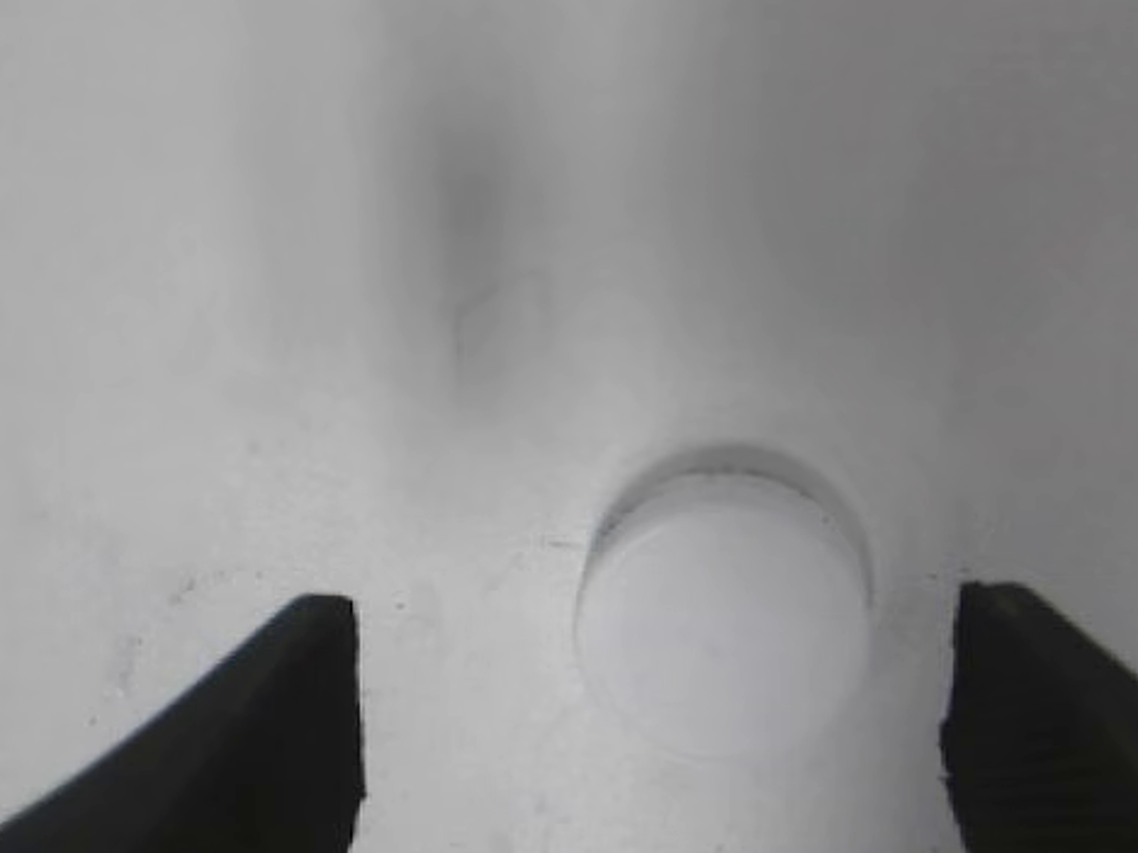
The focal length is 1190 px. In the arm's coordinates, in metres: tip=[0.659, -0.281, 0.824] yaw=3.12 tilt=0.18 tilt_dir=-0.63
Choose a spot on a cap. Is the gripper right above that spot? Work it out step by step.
Cap: pixel (725, 601)
Spot straight below the gripper: (696, 520)
Gap right in the image ≈ 0.004 m
Gap up in the image ≈ -0.012 m
Image right, in the arm's axes = (cos(yaw), sin(yaw)) = (cos(3.12), sin(3.12)) = (-1.000, 0.022)
Image up, in the arm's axes = (-sin(yaw), cos(yaw)) = (-0.022, -1.000)
Move = gap right × image right + gap up × image up = 0.004 × (-1.000, 0.022) + (-0.012) × (-0.022, -1.000) = (-0.004, 0.012) m
Target = tip + move = (0.659, -0.281) + (-0.004, 0.012) = (0.655, -0.269) m
Distance to move = √((-0.004)² + 0.012²) = 0.013 m
Lined up (within 0.02 m)? 0.013 < 0.02, so yes
